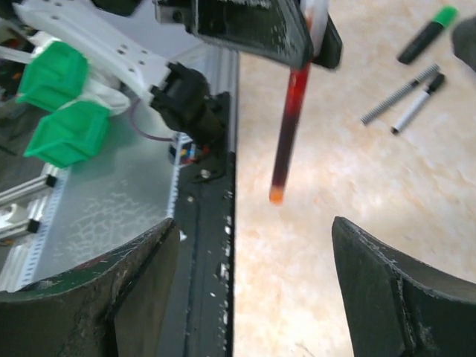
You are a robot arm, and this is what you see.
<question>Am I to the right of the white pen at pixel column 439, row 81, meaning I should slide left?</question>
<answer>no</answer>
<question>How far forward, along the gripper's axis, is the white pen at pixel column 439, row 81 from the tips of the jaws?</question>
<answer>29.9 centimeters</answer>
